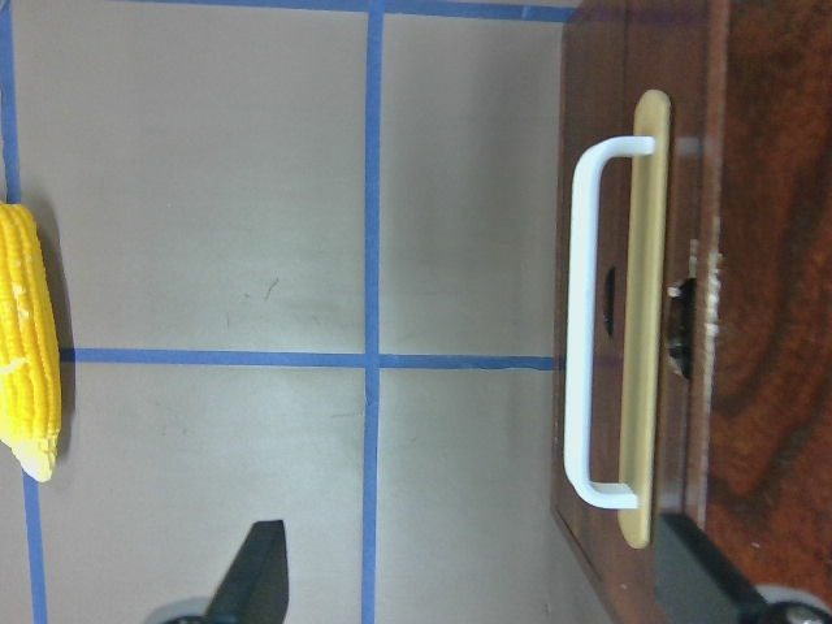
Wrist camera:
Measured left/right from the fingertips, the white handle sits 2.8 inches right.
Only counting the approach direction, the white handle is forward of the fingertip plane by 4.4 inches.
